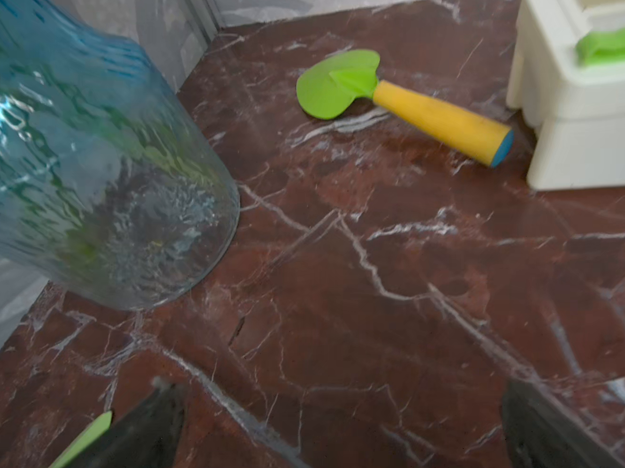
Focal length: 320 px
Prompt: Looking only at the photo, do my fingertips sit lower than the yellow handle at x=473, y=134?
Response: Yes.

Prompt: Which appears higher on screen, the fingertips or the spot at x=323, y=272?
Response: The spot at x=323, y=272.

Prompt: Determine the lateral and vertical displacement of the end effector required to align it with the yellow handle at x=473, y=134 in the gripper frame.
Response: 3.4 inches to the right, then 1.6 inches up.

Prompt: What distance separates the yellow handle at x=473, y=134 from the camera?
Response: 8.0 inches.

